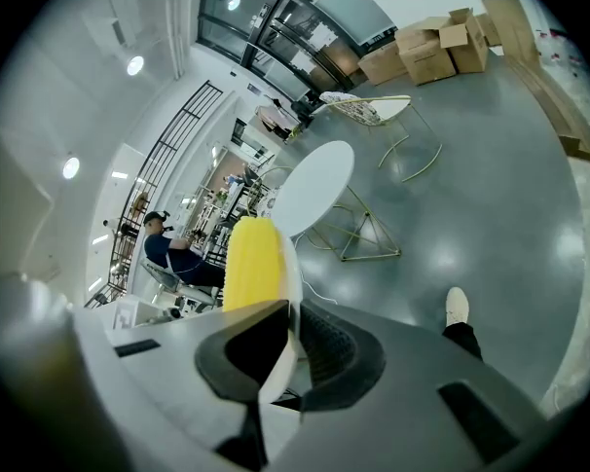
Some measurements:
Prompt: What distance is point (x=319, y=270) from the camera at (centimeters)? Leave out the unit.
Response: 122.4

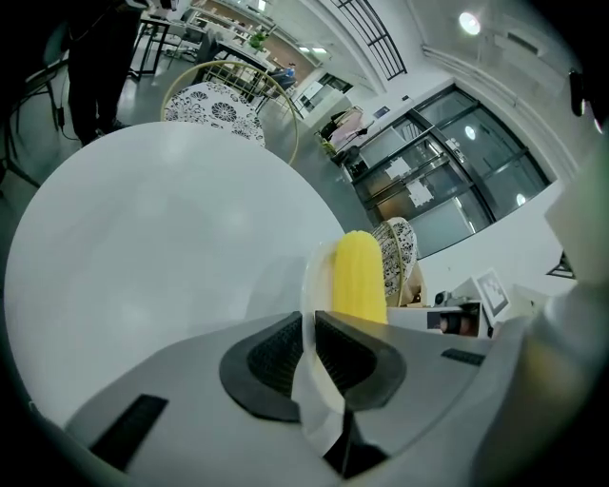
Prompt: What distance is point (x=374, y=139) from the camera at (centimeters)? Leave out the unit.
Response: 334.1

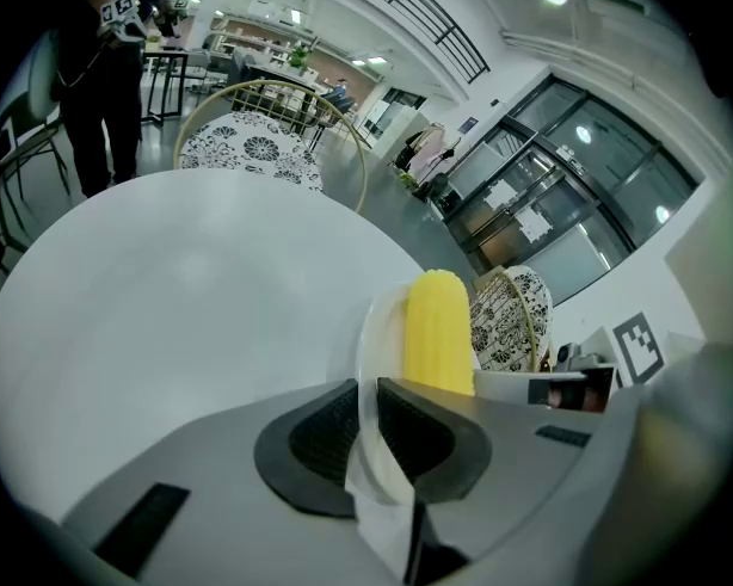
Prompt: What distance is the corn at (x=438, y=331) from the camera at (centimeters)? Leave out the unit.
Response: 12.3

